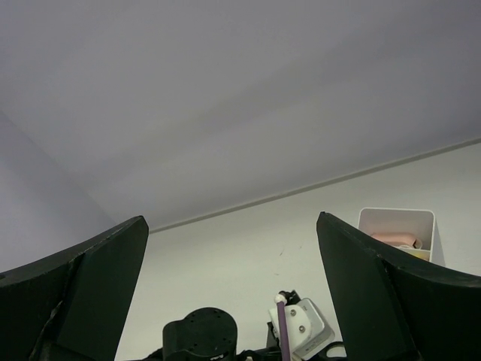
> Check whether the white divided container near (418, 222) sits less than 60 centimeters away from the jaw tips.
yep
